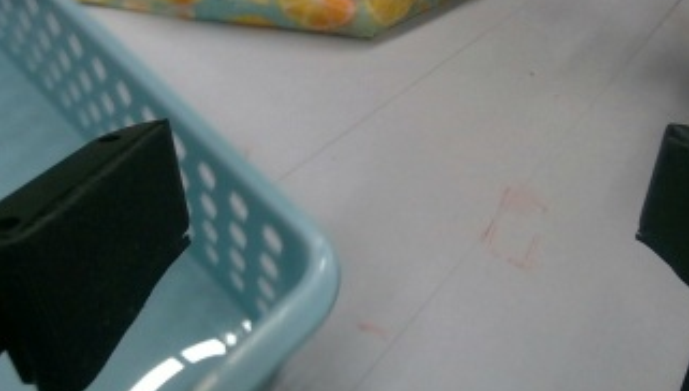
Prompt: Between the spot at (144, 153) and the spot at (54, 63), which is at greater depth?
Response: the spot at (54, 63)

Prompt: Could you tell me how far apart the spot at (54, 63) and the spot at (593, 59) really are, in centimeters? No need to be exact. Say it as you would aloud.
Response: thirty-four centimetres

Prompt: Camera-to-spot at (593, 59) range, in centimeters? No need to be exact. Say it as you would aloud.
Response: thirty-three centimetres

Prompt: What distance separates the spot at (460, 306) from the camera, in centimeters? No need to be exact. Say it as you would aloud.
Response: twenty-one centimetres

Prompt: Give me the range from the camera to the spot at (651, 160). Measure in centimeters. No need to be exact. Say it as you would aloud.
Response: twenty-eight centimetres

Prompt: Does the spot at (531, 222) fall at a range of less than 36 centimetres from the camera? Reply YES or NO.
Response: YES

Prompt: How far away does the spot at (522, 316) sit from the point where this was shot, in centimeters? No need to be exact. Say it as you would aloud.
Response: twenty-one centimetres

